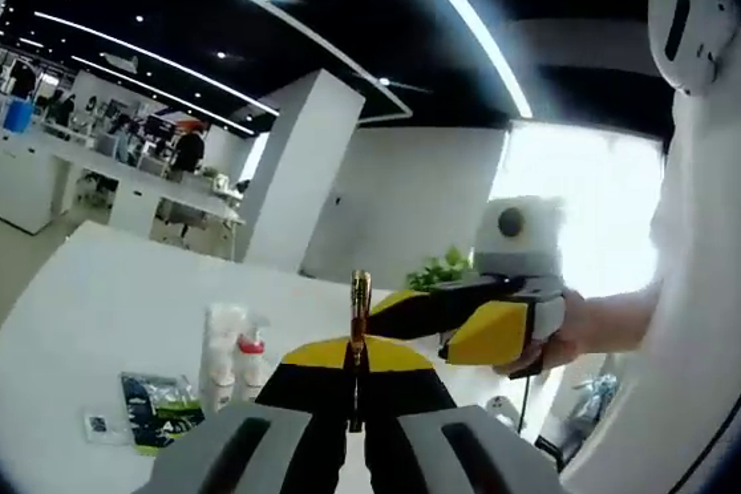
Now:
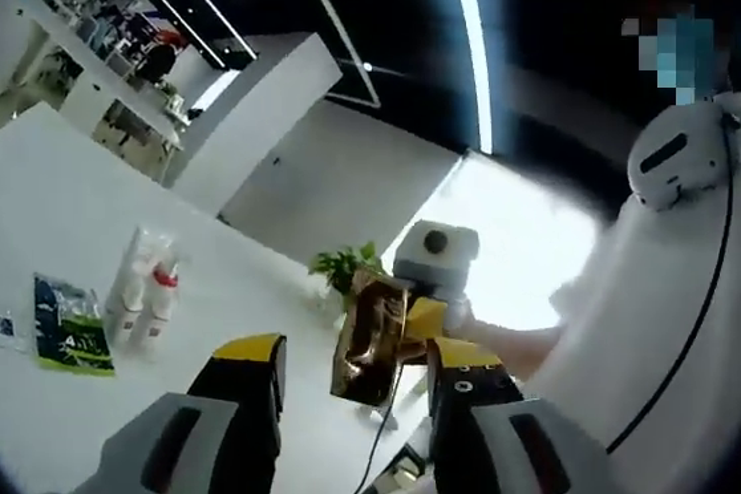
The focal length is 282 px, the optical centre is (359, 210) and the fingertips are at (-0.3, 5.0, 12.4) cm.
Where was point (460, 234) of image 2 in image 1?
[525, 204]
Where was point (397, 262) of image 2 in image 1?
[477, 258]
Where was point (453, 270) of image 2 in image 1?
[537, 248]
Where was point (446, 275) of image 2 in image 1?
[532, 257]
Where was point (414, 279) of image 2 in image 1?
[497, 273]
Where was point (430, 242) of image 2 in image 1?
[504, 224]
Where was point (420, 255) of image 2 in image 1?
[498, 243]
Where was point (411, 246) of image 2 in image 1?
[486, 236]
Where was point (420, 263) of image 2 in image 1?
[500, 252]
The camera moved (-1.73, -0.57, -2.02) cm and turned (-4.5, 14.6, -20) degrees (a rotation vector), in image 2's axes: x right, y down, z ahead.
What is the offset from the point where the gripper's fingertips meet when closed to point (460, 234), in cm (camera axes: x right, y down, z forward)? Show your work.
In image 1: (525, 204)
Lens distortion: too large to triangulate
Depth: about 27.0 cm
Right of the camera: about 10.1 cm
Down from the camera: about 2.4 cm
Offset = (right, down, depth) - fingertips = (10.1, 2.4, 27.0) - (-0.3, 5.0, 12.4) = (10.4, -2.6, 14.6) cm
Between the fingers? no
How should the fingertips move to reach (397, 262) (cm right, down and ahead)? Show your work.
In image 1: (477, 258)
Lens distortion: too large to triangulate
Depth: about 27.7 cm
Right of the camera = (x - centre x) * depth / focal length = (397 - 359) * 27.7 / 282 = 3.7 cm
Down from the camera = (y - centre y) * depth / focal length = (262 - 210) * 27.7 / 282 = 5.1 cm
Offset = (right, down, depth) - fingertips = (3.7, 5.1, 27.7) - (-0.3, 5.0, 12.4) = (4.0, 0.1, 15.3) cm
Between the fingers? no
